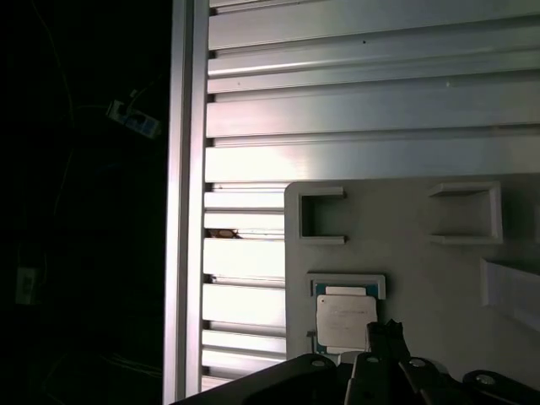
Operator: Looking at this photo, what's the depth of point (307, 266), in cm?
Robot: Its depth is about 25.0 cm.
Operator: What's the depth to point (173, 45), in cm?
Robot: 27.8 cm.
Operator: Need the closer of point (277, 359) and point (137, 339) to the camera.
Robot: It's point (277, 359).
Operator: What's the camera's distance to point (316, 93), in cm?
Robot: 25.7 cm, roughly.
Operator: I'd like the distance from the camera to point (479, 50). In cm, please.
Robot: About 22.3 cm from the camera.
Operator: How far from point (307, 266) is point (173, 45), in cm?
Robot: roughly 21.2 cm
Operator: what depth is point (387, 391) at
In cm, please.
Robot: I'd estimate 9.1 cm.
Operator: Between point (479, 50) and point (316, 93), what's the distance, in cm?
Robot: Estimated: 11.2 cm.
